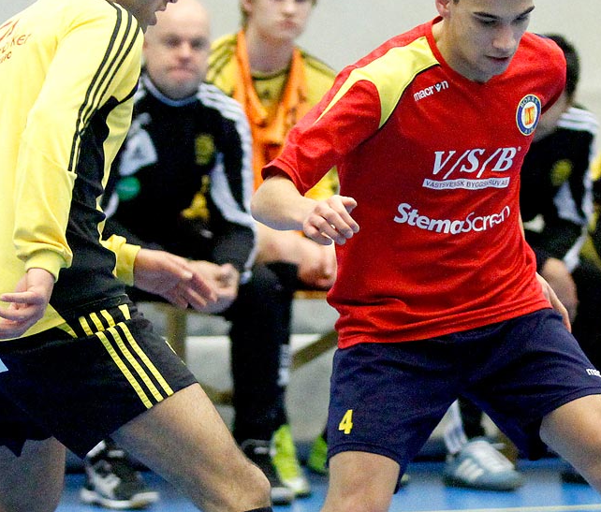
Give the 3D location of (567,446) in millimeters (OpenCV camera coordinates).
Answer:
(581, 413, 7840)

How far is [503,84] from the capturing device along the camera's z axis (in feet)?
27.1

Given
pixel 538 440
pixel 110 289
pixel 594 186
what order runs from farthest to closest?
pixel 594 186 → pixel 538 440 → pixel 110 289

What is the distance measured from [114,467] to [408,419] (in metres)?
5.82

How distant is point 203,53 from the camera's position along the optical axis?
45.0 feet

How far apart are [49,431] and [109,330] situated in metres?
0.24

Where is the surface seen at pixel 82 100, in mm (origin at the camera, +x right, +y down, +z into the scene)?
(-385, -275, 6401)

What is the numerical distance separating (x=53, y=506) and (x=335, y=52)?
11.1m

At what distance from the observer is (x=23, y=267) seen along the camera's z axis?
6.58 m

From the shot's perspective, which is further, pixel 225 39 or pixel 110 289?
pixel 225 39

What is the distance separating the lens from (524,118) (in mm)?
8291

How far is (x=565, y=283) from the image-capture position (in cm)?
1468

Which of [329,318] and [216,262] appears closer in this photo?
[216,262]

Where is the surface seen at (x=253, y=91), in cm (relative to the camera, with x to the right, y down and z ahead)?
(-20, -70, 1530)

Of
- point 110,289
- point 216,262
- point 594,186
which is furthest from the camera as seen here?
point 594,186

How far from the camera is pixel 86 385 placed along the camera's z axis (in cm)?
657

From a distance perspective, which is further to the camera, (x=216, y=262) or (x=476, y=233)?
(x=216, y=262)

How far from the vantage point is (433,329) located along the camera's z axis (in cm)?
816

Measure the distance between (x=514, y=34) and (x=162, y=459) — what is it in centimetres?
169

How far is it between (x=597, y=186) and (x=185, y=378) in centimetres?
978

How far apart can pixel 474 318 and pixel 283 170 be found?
29.0 inches

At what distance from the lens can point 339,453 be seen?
7919 mm

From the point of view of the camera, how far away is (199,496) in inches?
263
